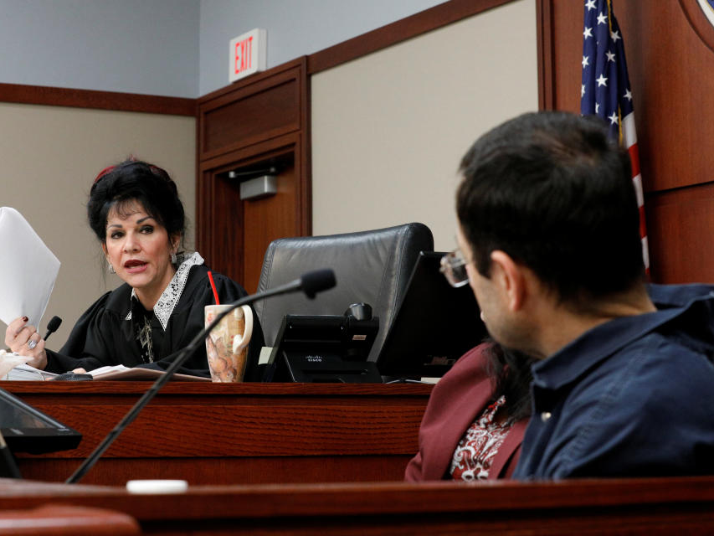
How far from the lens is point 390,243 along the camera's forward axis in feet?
8.52

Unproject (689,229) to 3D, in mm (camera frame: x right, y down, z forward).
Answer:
(1031, -118, 3134)

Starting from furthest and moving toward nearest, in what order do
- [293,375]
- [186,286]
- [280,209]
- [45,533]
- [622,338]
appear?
[280,209] > [186,286] > [293,375] > [622,338] > [45,533]

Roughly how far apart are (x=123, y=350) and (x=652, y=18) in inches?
77.2

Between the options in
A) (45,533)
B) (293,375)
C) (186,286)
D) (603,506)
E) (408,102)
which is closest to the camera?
(45,533)

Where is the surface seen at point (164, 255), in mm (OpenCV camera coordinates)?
(-537, -34, 2794)

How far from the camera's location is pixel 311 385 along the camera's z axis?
1.73 meters

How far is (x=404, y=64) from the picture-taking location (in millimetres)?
4254

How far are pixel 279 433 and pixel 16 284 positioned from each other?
0.82m

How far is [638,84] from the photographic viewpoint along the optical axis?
3291mm

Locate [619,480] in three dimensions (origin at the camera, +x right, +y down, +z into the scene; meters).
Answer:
(0.19, 0.15, 0.73)

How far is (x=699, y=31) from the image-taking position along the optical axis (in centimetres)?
308

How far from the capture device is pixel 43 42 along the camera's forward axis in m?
5.02

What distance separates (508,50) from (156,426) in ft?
8.44

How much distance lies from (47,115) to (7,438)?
4068 millimetres

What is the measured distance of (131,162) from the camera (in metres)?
2.86

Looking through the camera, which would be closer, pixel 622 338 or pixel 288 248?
pixel 622 338

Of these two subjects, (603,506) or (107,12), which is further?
(107,12)

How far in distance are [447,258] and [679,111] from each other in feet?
7.45

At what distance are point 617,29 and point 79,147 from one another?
9.69 feet

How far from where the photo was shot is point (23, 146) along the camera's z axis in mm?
5016

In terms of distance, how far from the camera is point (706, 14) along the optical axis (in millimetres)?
3053
